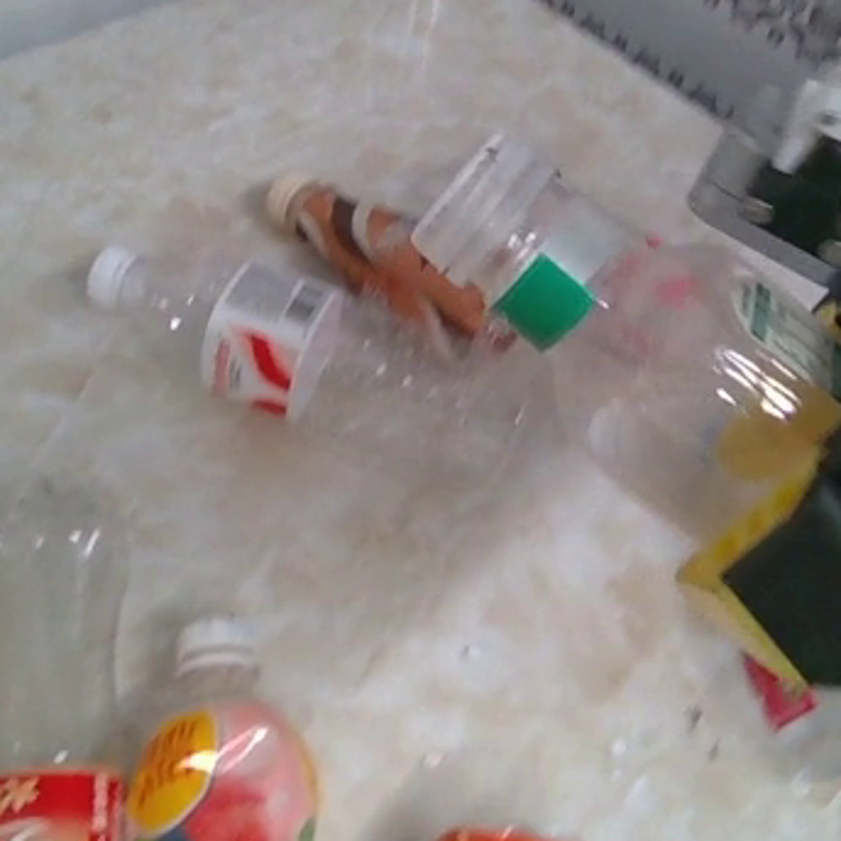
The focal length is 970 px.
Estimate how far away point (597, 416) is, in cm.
25.2
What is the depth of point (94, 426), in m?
0.472
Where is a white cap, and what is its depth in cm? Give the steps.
Position in the image: (216, 641)
Edge pixels: (177, 646), (253, 641)
Size in the image = √((253 − 177)² + (646 − 641)²) = 76 px
Physical size ≈ 2.9 cm
Depth = focal length × physical size ÷ size in the image = 970 × 2.9 ÷ 76 = 37.0 cm
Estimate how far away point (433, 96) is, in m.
0.684
